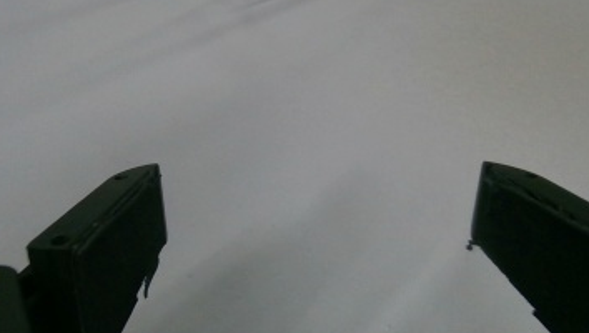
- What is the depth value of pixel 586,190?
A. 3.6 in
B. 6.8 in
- B
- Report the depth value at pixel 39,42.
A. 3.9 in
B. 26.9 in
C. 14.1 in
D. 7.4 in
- D
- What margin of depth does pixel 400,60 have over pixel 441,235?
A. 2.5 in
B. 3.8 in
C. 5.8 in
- A
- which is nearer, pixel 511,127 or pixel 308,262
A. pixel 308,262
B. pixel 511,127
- A
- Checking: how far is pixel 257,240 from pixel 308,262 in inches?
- 0.8 in.
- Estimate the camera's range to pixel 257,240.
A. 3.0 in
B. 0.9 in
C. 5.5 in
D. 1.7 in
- C
